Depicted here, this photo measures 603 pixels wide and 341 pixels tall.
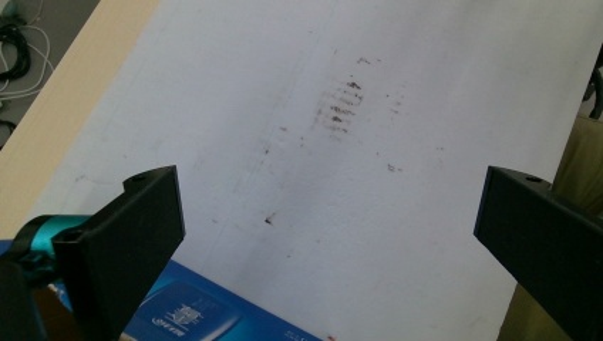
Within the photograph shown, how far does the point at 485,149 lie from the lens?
0.332 m

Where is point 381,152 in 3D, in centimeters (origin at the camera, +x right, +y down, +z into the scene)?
(8.9, -1.8, 33.6)

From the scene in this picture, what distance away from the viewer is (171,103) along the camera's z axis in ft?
1.166

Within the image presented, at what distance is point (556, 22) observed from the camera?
0.357 meters

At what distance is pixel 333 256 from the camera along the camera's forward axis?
1.040 feet

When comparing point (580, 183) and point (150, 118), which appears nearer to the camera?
point (150, 118)

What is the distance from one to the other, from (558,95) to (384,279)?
281 millimetres

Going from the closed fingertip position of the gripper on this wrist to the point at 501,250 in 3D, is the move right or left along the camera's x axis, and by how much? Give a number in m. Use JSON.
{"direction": "right", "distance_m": 0.048}

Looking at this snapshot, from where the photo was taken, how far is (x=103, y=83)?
1.265 ft

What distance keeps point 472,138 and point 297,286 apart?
246mm

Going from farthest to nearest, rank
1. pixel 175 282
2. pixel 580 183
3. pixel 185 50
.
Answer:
pixel 580 183, pixel 185 50, pixel 175 282

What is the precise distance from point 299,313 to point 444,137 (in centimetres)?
24.2

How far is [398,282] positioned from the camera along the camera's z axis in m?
0.310

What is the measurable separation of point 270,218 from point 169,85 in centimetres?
19.6

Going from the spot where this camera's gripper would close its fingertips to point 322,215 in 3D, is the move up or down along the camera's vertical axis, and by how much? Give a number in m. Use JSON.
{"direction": "down", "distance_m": 0.042}

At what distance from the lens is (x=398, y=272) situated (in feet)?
1.024

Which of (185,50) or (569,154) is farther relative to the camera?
(569,154)

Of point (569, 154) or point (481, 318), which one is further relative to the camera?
point (569, 154)

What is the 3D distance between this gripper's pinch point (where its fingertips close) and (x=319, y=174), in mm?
221

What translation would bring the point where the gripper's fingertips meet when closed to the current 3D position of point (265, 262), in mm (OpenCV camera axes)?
(-47, 89, 206)

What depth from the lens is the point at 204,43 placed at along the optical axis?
14.49 inches

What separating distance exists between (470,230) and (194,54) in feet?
1.202

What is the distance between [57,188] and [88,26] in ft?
0.716

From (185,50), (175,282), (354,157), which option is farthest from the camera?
(185,50)

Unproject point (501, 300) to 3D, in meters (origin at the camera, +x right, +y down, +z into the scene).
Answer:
(0.201, 0.131, 0.304)

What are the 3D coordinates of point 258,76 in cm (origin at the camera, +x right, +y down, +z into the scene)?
(-4.9, -10.9, 35.8)

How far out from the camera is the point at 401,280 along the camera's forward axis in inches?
12.23
